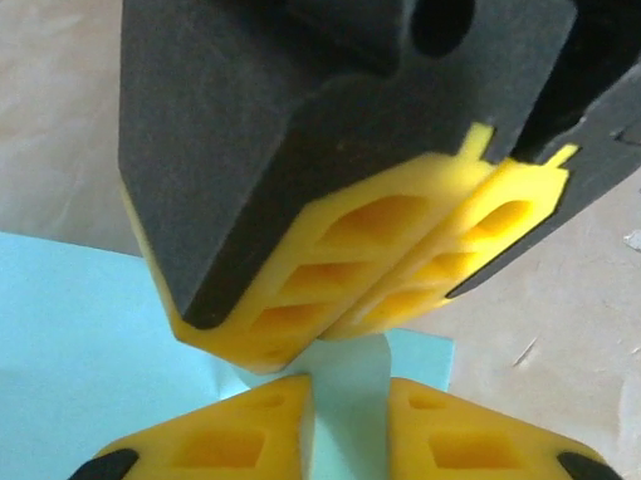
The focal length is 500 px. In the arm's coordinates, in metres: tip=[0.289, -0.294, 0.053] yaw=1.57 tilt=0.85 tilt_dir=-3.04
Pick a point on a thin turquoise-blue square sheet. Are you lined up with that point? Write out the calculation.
Thin turquoise-blue square sheet: at (68, 362)
Where the gripper would land if lowered vertically: (349, 402)
Error right in the image ≈ -0.088 m
Error up in the image ≈ 0.012 m
Image right, in the arm's axes = (cos(yaw), sin(yaw)) = (cos(1.57), sin(1.57)) = (0.001, 1.000)
Image up, in the arm's axes = (-sin(yaw), cos(yaw)) = (-1.000, 0.001)
Move = error right * image right + error up * image up = -0.088 * (0.001, 1.000) + 0.012 * (-1.000, 0.001) = (-0.012, -0.088) m
Target = tip + move = (0.289, -0.294) + (-0.012, -0.088) = (0.277, -0.382) m
Length of the move = sqrt((-0.012)^2 + (-0.088)^2) = 0.089 m
Lined up (within 0.02 m)? 0.089 >= 0.02, so no
